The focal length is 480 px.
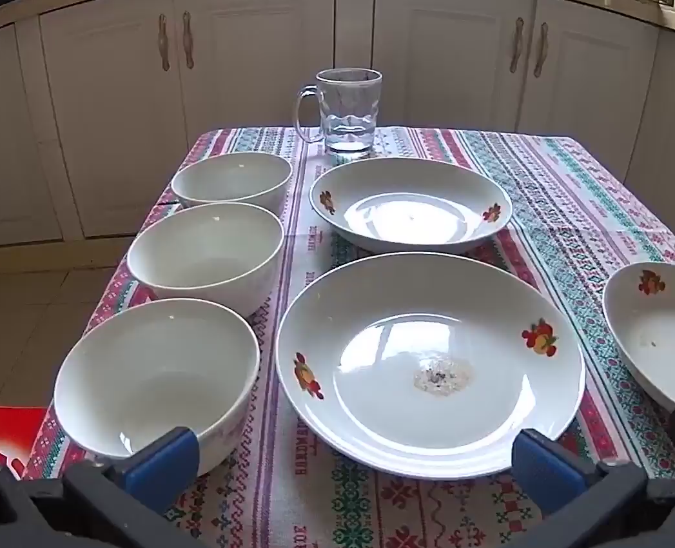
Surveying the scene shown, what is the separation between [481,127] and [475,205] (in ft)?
2.612

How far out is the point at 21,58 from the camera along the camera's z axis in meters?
0.972

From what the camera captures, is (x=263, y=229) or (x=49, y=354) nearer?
(x=263, y=229)

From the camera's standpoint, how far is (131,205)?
1253 mm

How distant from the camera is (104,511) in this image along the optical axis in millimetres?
69

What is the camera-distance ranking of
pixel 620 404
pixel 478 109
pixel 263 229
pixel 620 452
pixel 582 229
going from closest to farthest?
pixel 620 452
pixel 620 404
pixel 263 229
pixel 582 229
pixel 478 109

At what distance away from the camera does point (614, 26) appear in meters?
0.946

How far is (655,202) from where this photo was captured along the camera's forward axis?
1.061 metres

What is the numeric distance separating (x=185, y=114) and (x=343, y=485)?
109.3 cm

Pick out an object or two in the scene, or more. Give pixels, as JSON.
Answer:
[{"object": "glass mug", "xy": [346, 111]}]

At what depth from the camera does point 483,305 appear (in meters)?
0.321

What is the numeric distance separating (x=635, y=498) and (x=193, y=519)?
207mm

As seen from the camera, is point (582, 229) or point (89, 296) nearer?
point (582, 229)

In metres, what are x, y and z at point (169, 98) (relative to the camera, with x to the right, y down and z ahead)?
(-0.417, -0.440, 1.088)

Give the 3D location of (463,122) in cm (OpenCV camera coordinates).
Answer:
(31.1, -38.6, 114.2)

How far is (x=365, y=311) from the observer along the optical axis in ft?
1.058

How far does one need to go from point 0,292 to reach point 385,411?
1.505m

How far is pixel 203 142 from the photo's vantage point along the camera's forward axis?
2.089 feet
